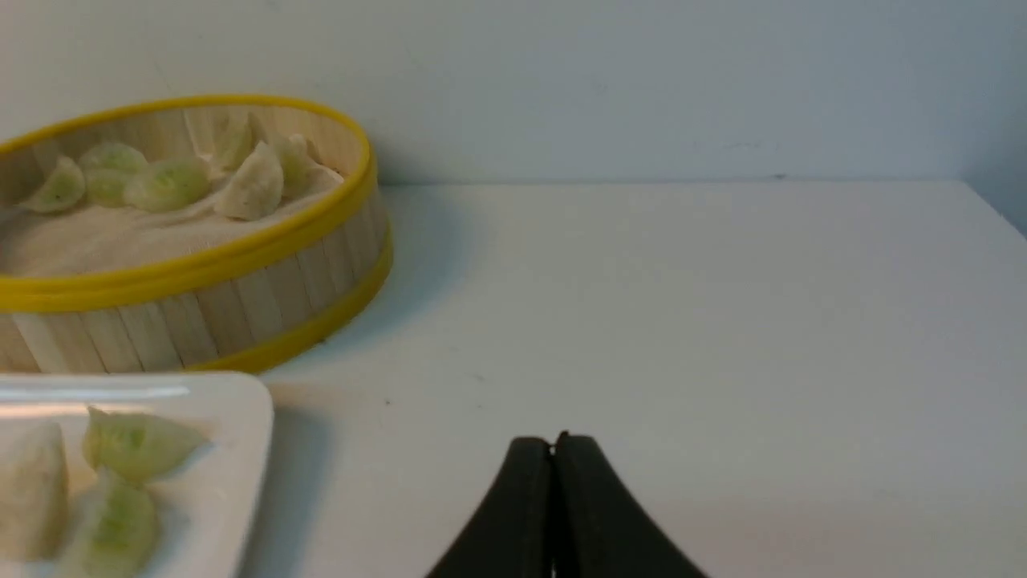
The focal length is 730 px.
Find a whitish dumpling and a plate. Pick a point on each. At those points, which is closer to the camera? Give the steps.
Whitish dumpling: at (247, 201), depth ≈ 48.7 cm
Plate: at (204, 494), depth ≈ 32.4 cm
Compare the depths: 32.4 < 48.7
Closer to the camera: plate
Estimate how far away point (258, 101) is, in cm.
55.0
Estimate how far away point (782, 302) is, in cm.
44.2
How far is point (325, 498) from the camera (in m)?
0.33
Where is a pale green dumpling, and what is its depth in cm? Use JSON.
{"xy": [137, 444], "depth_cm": 33.6}
